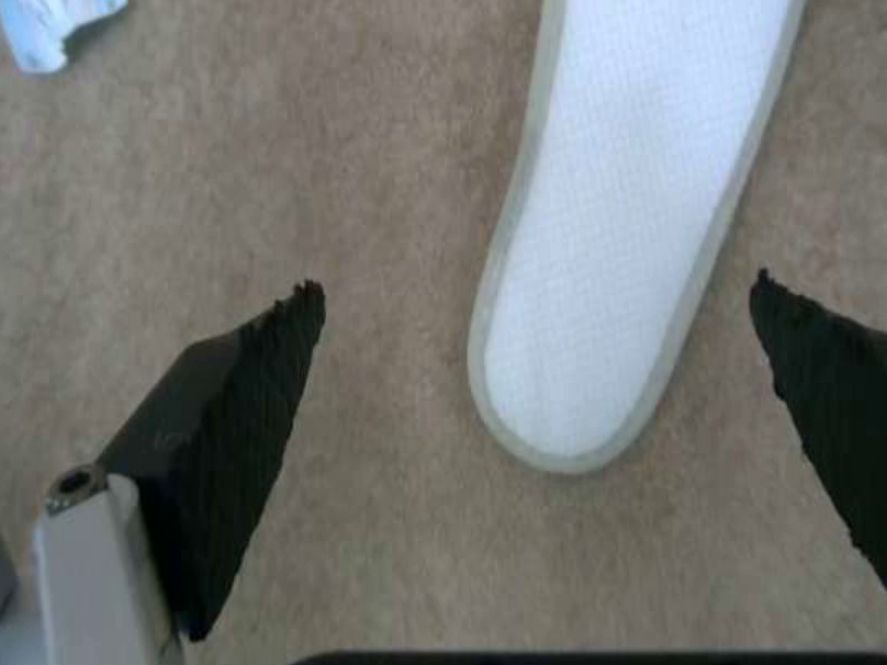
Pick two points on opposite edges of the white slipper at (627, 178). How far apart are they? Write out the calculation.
Actual span ~ 9.2 cm
Opposite edges: (519, 155), (736, 201)
Span in pixels = sqrt((736 - 519)**2 + (201 - 155)**2) = 222 px
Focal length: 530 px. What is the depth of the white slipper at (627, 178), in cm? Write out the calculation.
Distance from the camera = focal length * actual span / span in pixels = 530 * 9.2 / 222 = 22.0 cm
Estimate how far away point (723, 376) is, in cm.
22.4
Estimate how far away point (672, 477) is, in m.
0.224
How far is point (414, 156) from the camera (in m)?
0.278
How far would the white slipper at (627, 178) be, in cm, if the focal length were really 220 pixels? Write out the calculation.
Distance from the camera = focal length * actual span / span in pixels = 220 * 9.2 / 222 = 9.1 cm
